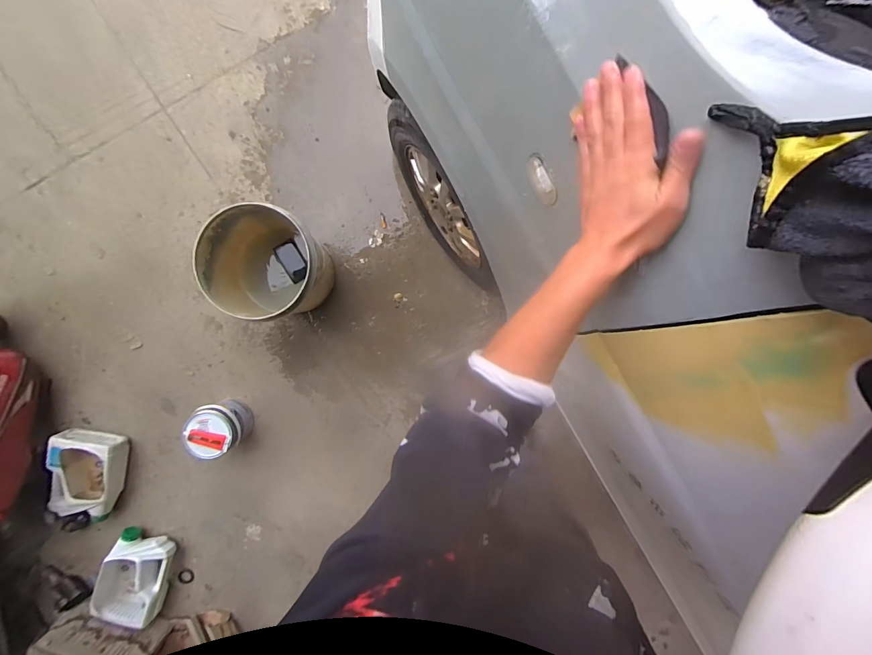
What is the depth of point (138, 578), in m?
1.299
